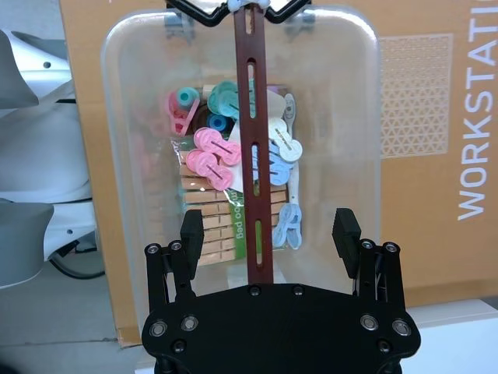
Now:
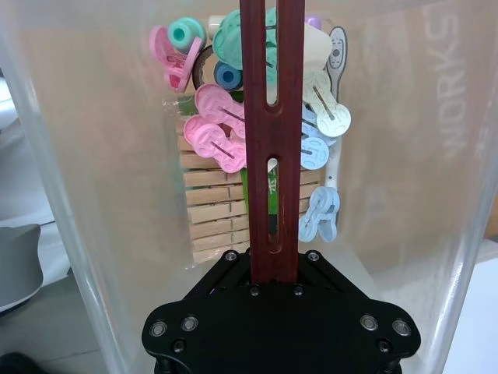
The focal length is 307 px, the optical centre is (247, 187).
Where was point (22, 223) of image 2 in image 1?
[26, 199]
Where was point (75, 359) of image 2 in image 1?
[25, 350]
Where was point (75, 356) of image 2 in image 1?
[26, 346]
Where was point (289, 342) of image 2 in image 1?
on the gripper
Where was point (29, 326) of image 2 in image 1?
out of view
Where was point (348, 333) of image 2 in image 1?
on the gripper
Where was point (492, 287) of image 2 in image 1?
[480, 346]
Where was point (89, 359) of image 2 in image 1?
[41, 352]
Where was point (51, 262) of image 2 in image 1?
hidden
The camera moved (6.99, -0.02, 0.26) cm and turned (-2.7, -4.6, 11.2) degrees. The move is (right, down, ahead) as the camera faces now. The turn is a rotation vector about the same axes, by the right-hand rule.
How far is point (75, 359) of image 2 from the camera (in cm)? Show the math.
Match in image 1: (25, 350)
Lens distortion: small
With the camera's turn undone = (25, 350) rotated by (2.7, 4.6, -11.2) degrees = (97, 359)
Shift in x = 97 - 75 = 22 px
Pixels from centre = 97 - 247 = -150 px
Depth = (focal length * move right - pixels from centre * move ahead) / shift = (307 * 6.99 - (-150) * 0.26) / 22 = (2145.93 - (-39)) / 22 = 2184.93 / 22 = 99.3 cm
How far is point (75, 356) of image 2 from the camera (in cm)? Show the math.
Match in image 1: (26, 346)
Lens distortion: small
With the camera's turn undone = (26, 346) rotated by (2.7, 4.6, -11.2) degrees = (97, 356)
Shift in x = 97 - 75 = 22 px
Pixels from centre = 97 - 247 = -150 px
Depth = (focal length * move right - pixels from centre * move ahead) / shift = (307 * 6.99 - (-150) * 0.26) / 22 = (2145.93 - (-39)) / 22 = 2184.93 / 22 = 99.3 cm
